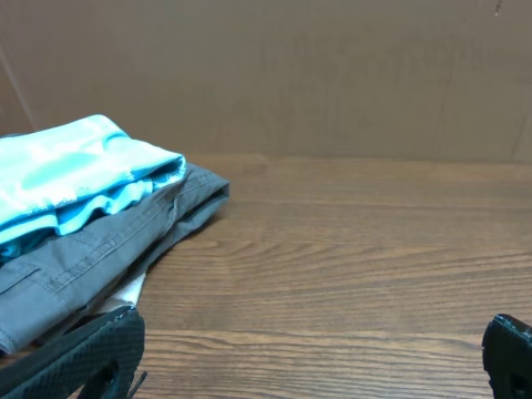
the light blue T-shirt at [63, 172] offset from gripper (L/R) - left 9.1 inches
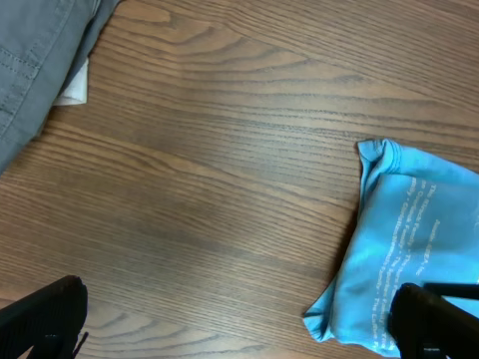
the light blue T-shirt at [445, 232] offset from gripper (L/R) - right 7.4 inches
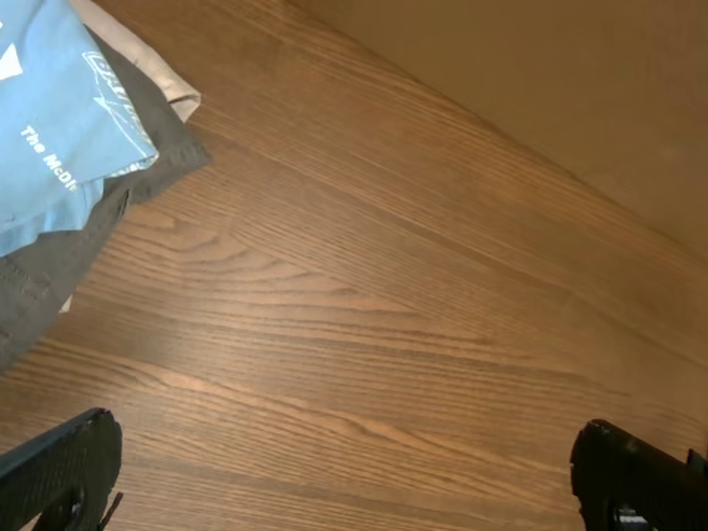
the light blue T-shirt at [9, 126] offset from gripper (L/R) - left 8.1 inches
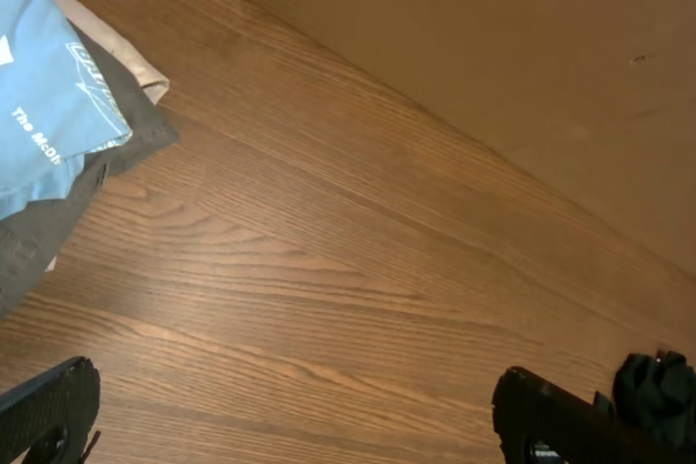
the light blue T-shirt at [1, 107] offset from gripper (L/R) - left 8.1 inches
